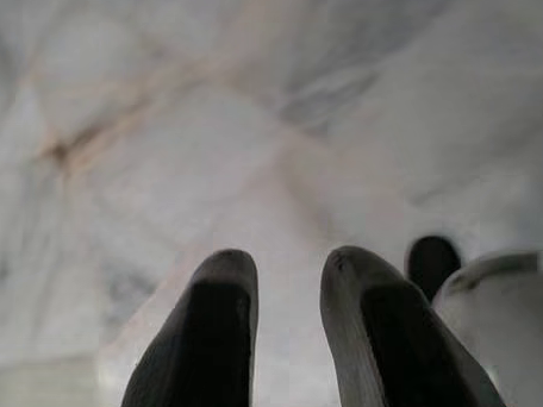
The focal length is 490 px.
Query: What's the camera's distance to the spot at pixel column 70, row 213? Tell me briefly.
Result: Its depth is about 30.3 inches.
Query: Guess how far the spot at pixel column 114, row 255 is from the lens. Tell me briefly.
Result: 29.0 inches, roughly.
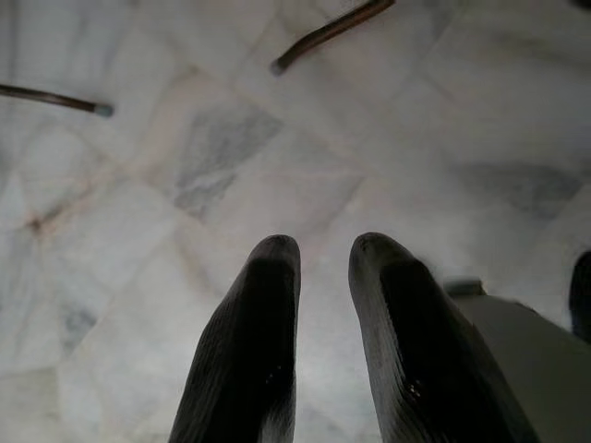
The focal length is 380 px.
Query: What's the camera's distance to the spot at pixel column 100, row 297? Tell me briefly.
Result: Its depth is about 32.1 inches.
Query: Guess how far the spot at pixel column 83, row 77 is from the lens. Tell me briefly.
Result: 33.4 inches, roughly.
